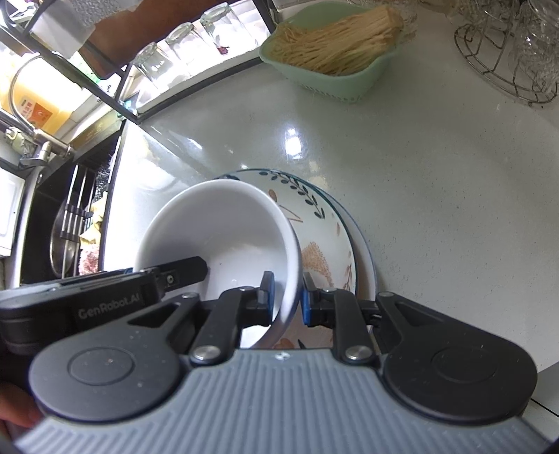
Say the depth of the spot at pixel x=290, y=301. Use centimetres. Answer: Its depth is about 10.8 centimetres.
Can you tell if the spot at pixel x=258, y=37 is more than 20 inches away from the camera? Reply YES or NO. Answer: NO
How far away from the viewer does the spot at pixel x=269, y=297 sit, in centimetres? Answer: Looks like 10.2 centimetres.
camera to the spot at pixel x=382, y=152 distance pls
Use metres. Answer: It's 0.234 metres away.
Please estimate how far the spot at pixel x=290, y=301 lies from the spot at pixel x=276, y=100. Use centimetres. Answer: It's about 26.1 centimetres.
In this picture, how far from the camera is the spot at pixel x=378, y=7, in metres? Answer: About 0.170 metres from the camera.
